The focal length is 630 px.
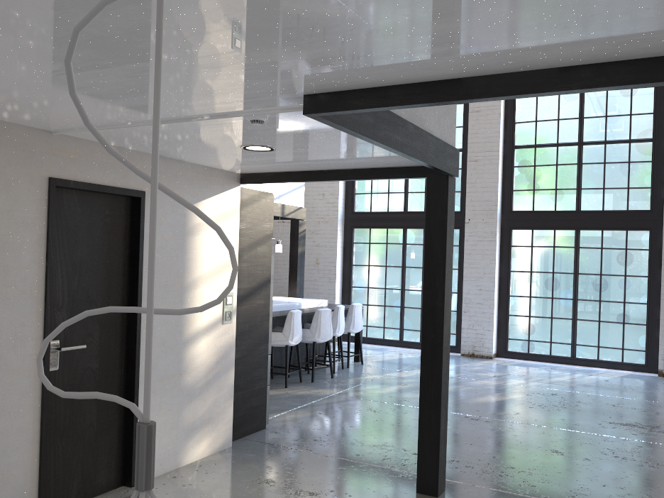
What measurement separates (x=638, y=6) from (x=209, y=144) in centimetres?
275

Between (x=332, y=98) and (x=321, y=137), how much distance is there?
984 mm

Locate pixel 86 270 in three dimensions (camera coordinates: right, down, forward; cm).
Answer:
(-155, 14, 398)

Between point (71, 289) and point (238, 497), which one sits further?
point (238, 497)

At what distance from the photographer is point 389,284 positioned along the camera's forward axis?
11815 mm

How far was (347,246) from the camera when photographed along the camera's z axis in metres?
12.2

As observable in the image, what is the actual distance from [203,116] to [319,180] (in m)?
1.86

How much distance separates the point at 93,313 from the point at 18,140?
11.5 ft

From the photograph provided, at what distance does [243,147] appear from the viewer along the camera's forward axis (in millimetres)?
3966

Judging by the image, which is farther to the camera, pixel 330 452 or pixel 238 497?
pixel 330 452

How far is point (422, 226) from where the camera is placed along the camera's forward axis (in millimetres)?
11469

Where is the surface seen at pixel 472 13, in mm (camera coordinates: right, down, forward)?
(382, -643, 1725)

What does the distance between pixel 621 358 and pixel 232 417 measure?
23.4 ft

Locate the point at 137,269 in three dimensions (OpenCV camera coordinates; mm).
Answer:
(-1317, 143, 4272)

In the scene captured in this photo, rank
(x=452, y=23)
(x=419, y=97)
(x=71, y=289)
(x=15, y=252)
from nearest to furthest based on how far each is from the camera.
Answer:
(x=452, y=23) → (x=419, y=97) → (x=15, y=252) → (x=71, y=289)

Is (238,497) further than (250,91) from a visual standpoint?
Yes

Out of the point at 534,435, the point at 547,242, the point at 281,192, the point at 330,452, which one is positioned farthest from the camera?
the point at 547,242

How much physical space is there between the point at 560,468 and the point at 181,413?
2.99m

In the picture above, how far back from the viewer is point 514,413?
6.74m

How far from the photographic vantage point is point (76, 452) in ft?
12.9

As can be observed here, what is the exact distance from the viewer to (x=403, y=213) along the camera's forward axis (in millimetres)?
11650

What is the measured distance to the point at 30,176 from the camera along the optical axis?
3553mm

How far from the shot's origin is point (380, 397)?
729 centimetres
